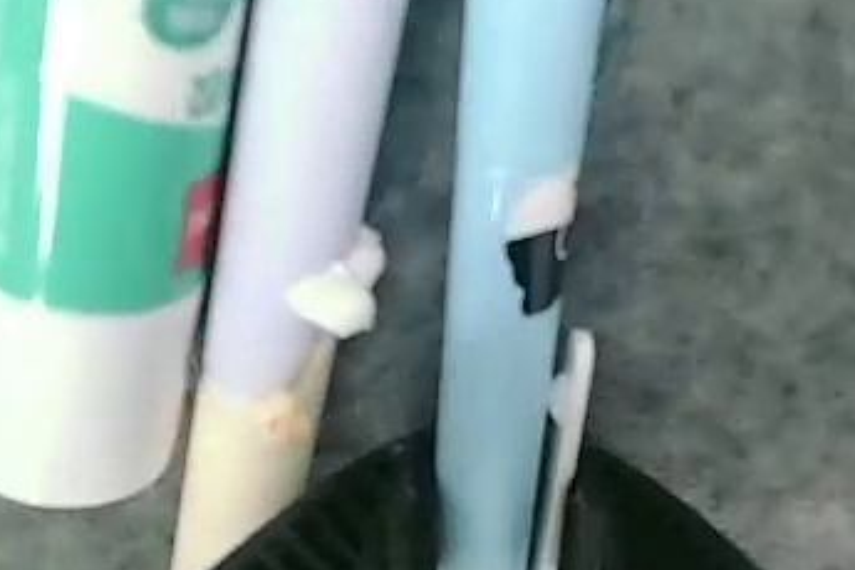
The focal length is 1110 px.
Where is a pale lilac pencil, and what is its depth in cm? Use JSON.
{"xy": [328, 53], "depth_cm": 9.8}
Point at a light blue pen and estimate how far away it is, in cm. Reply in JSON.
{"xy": [526, 78], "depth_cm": 10.1}
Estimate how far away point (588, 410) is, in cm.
12.8
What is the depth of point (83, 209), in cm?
9.6
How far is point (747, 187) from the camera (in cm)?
11.2
